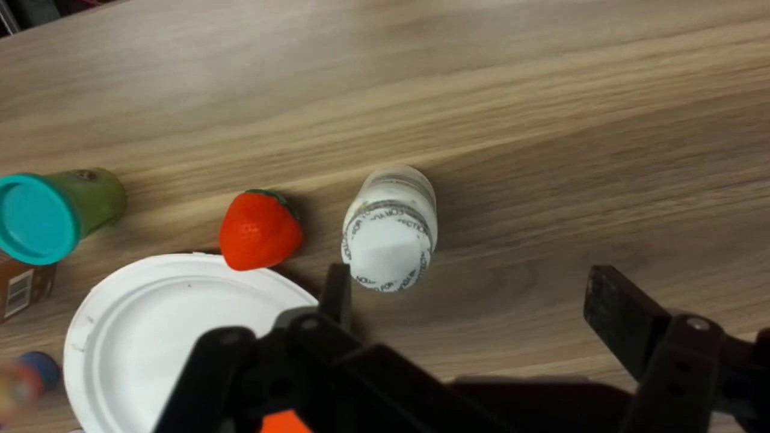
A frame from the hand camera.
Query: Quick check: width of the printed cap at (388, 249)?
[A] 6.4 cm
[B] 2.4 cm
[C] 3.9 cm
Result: [C] 3.9 cm
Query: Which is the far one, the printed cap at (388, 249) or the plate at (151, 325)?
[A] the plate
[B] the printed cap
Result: [A] the plate
